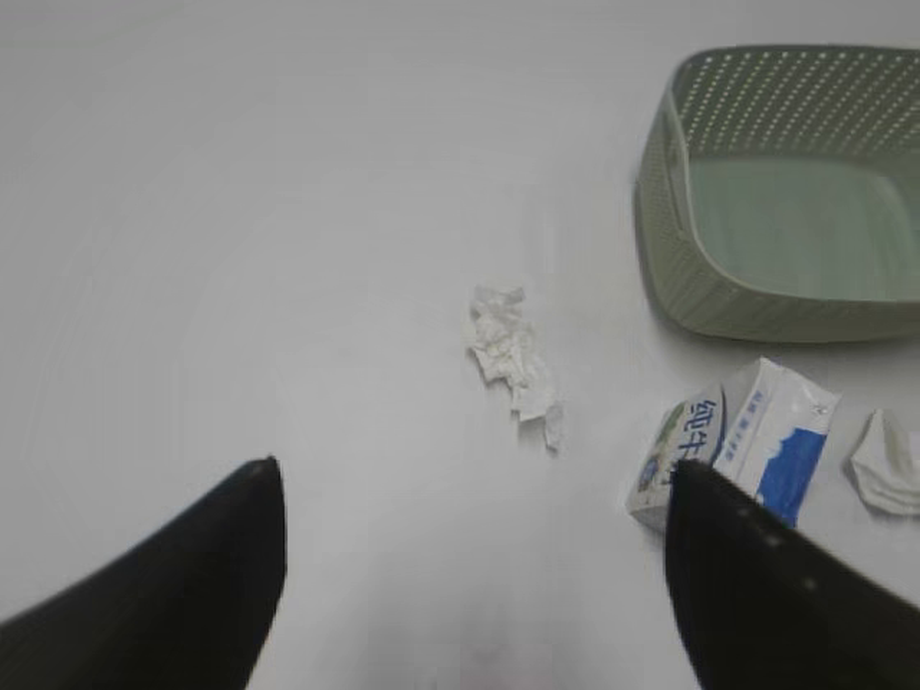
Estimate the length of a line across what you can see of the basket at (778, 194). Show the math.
Actual size ≈ 16.0 cm
Opposite edges: (778, 46), (778, 341)
Size in the image = 341 − 46 = 295 px
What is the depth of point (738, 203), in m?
0.45
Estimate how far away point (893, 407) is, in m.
0.41
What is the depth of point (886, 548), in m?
0.38
